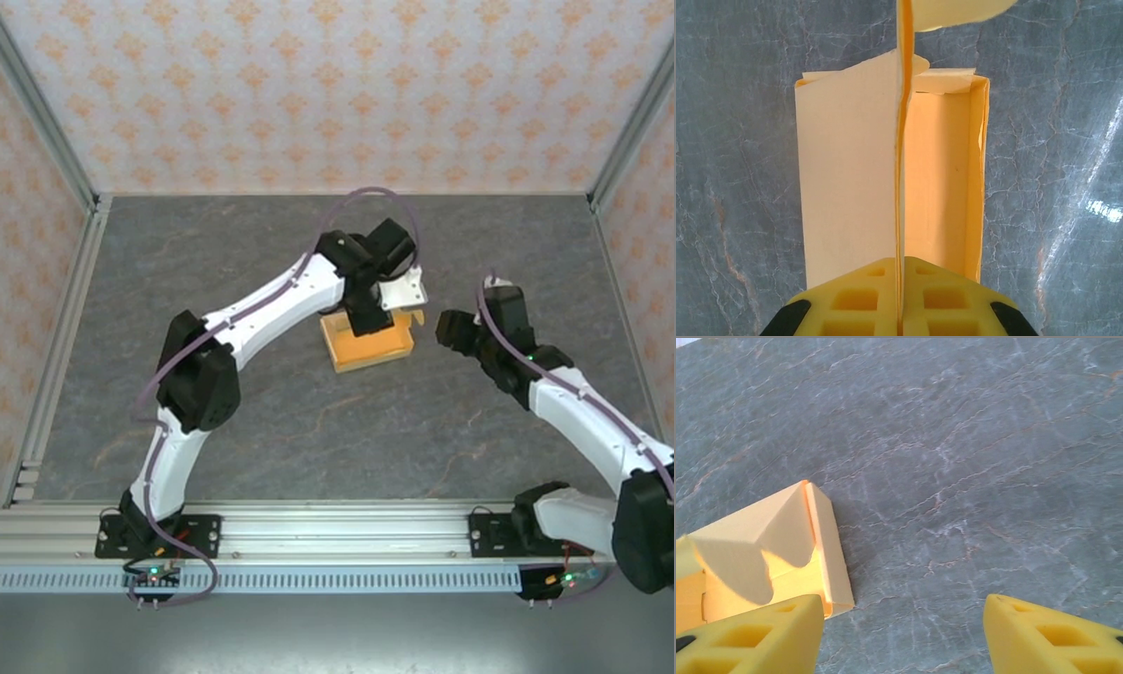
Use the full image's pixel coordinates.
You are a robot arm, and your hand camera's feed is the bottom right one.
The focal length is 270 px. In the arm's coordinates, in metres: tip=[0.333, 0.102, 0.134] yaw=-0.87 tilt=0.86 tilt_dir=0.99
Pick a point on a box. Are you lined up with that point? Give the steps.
Box: at (766, 541)
Going straight down, the gripper lands at: (956, 606)
Error right in the picture: about -0.087 m
Error up in the picture: about 0.034 m
Picture right, in the arm's axes = (cos(yaw), sin(yaw)) = (cos(-0.87), sin(-0.87)) = (0.645, -0.764)
Picture up, in the arm's axes = (-sin(yaw), cos(yaw)) = (0.764, 0.645)
Move = error right * picture right + error up * picture up = -0.087 * (0.645, -0.764) + 0.034 * (0.764, 0.645) = (-0.030, 0.088) m
New position = tip + move = (0.333, 0.102) + (-0.030, 0.088) = (0.303, 0.190) m
Distance to move = sqrt((-0.030)^2 + 0.088^2) = 0.093 m
Lined up (within 0.02 m)? 0.093 >= 0.02, so no
